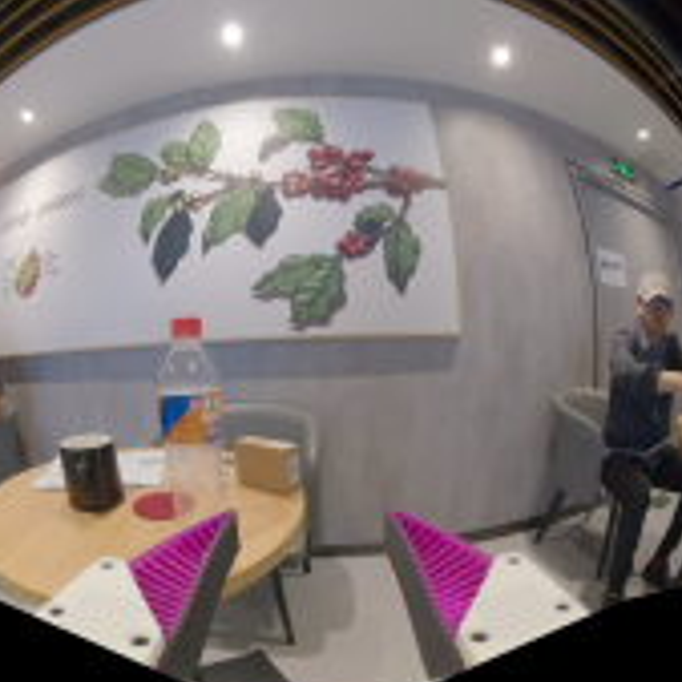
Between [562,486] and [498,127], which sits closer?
[562,486]

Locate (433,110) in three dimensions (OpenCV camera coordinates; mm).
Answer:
(509, -1224, 1511)

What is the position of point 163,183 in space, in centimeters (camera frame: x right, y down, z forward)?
(-80.4, -76.9, 138.8)

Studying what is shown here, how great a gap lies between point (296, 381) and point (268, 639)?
1059 millimetres

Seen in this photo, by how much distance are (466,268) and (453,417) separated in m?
0.685

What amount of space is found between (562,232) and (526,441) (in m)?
1.154

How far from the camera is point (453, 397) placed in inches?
60.75

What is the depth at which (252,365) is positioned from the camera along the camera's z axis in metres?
1.440

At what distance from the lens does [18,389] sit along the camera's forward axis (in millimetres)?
1363

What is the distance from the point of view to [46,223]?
1.356 meters

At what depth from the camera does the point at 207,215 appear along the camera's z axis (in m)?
1.404

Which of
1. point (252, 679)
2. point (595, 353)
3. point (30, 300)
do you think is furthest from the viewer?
point (595, 353)

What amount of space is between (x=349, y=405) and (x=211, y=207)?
105.6 centimetres

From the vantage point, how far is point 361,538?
5.027 ft

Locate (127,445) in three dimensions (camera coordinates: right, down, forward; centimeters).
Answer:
(-102.6, 48.4, 142.0)

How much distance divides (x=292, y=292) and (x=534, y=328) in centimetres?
118.3

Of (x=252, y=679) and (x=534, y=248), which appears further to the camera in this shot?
(x=534, y=248)

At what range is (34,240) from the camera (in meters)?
1.351

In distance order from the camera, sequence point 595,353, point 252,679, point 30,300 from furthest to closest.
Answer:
point 595,353
point 30,300
point 252,679

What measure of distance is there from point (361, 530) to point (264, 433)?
0.733m

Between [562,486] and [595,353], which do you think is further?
[595,353]

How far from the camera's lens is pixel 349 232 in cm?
145.6

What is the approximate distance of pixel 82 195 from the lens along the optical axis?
1.365 meters
